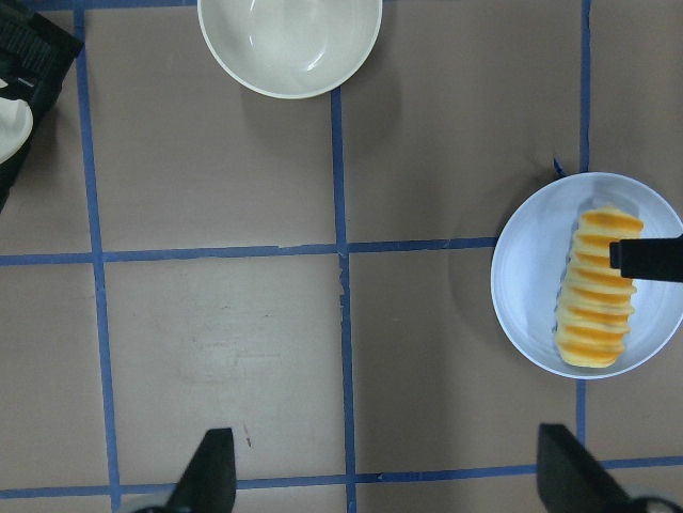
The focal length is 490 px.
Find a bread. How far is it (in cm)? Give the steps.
Position in the image: (593, 301)
Edge pixels: (584, 366), (613, 207)
Span in the image = sqrt((613 - 584)^2 + (366 - 207)^2) = 162 px
Real span: about 15.1 cm
Depth = focal length * real span / span in the image = 490 * 15.1 / 162 = 45.7 cm
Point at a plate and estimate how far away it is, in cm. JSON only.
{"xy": [531, 248], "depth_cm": 49.3}
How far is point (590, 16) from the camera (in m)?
0.477
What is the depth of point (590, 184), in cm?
47.4
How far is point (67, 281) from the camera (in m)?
0.484
